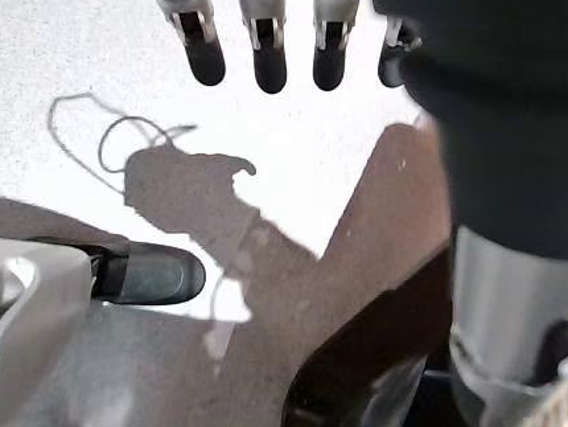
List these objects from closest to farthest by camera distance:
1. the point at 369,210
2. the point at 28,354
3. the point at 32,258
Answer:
the point at 28,354 → the point at 32,258 → the point at 369,210

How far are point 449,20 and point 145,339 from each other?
51.0 cm

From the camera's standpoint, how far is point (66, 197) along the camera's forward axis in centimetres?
47.9

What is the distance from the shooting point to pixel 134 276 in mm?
459

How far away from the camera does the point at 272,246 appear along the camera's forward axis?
1.767 ft

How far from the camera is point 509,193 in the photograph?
0.201 feet

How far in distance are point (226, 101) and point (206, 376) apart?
346 millimetres

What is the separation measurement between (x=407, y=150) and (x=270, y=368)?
355mm

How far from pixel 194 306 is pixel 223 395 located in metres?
0.115

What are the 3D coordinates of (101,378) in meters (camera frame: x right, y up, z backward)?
(-0.211, -0.190, -0.482)

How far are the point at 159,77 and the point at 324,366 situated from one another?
40.9cm

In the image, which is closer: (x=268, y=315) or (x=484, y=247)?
(x=484, y=247)

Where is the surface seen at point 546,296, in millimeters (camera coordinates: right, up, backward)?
(43, -13, -69)

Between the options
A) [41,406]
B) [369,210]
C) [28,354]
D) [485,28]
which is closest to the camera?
[485,28]

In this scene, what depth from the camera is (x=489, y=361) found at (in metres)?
0.083

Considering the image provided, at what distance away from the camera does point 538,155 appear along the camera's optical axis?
0.184ft

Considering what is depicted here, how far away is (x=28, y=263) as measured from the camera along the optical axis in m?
0.260

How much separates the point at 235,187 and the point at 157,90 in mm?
154

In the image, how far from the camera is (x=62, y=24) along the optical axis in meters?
0.482

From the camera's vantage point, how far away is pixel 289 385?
537 mm

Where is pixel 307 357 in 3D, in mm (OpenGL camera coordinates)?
(30, -186, -543)

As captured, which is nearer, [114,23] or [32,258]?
[32,258]
